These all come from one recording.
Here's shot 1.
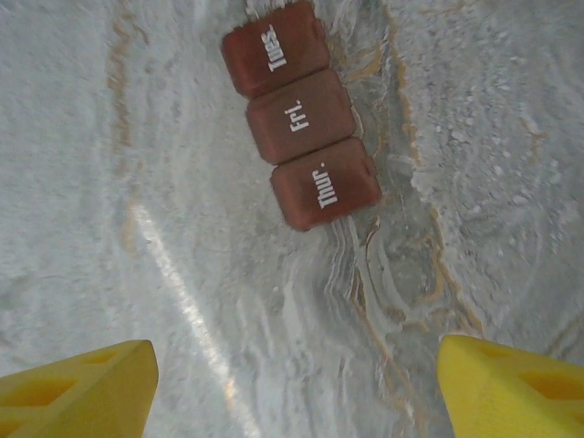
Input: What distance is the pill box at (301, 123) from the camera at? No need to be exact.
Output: 14 cm.
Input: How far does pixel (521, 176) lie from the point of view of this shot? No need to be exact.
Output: 15 cm.
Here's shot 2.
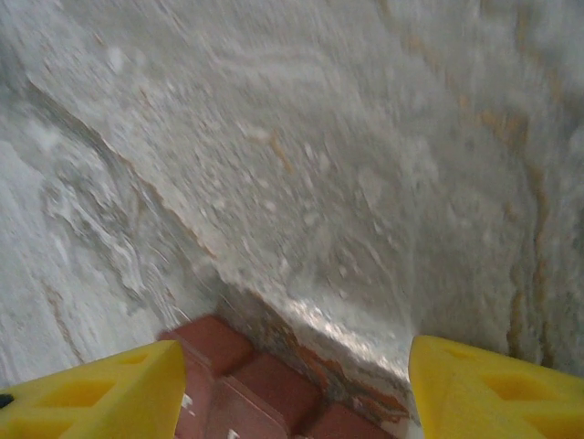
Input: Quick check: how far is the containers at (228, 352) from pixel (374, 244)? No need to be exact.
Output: 6 cm.
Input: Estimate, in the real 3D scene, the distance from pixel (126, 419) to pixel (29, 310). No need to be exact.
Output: 24 cm.
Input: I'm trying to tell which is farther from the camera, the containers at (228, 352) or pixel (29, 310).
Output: Pixel (29, 310).
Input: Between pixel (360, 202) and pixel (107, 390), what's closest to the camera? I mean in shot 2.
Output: Pixel (107, 390).
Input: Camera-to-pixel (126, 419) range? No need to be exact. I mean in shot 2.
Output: 6 cm.
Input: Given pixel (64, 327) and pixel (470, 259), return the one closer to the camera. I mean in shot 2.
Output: Pixel (470, 259).
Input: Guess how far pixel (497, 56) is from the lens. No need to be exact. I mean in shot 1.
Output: 15 cm.
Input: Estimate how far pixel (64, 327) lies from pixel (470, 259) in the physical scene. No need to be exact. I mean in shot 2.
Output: 23 cm.
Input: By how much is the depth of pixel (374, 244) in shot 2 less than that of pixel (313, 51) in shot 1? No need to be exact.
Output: 4 cm.
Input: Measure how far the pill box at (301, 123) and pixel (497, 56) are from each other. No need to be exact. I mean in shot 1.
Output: 9 cm.
